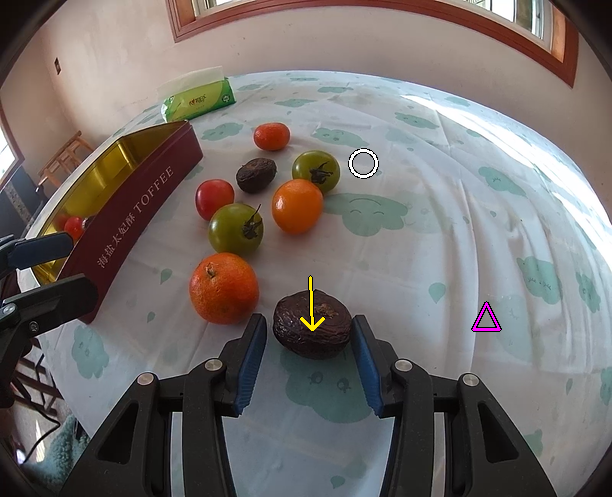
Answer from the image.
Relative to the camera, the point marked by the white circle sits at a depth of 209 mm.
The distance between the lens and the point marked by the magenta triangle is 118 mm.
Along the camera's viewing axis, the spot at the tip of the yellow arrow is 102 mm out.
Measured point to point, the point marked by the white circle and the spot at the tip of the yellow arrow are 171 mm apart.
